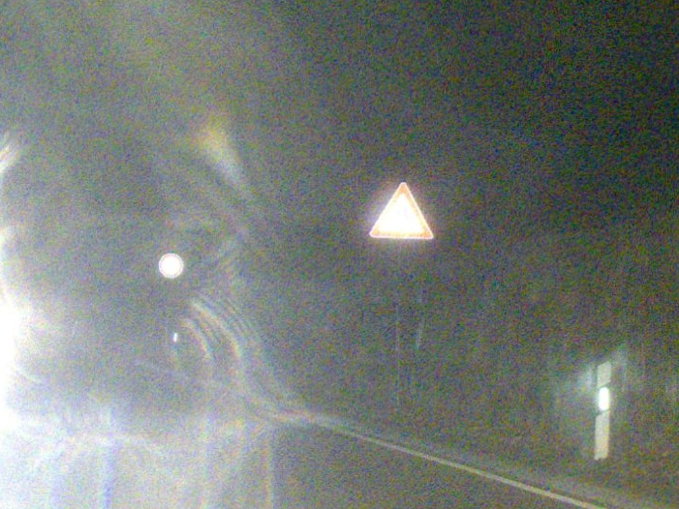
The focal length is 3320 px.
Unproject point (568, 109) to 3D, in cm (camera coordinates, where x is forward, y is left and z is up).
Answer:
(5230, -357, 225)

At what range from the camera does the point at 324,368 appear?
43958 mm

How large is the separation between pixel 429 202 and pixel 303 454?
369 cm

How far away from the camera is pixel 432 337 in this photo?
144 ft

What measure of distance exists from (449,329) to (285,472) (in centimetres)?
286

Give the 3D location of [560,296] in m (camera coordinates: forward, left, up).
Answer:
(36.87, -2.45, -0.46)

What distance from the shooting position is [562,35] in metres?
49.4

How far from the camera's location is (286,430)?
43848mm

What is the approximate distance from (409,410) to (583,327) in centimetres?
879

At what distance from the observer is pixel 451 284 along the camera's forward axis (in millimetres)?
43873

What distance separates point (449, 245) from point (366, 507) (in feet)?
11.8

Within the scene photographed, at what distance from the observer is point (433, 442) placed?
1462 inches

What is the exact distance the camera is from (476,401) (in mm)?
43613

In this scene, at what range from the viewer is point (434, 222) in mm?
43845

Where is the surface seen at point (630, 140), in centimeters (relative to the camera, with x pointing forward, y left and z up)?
(5166, -449, 174)

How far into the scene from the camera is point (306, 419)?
4418 cm

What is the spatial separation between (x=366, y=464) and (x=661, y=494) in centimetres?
1769

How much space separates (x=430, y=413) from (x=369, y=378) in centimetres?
281
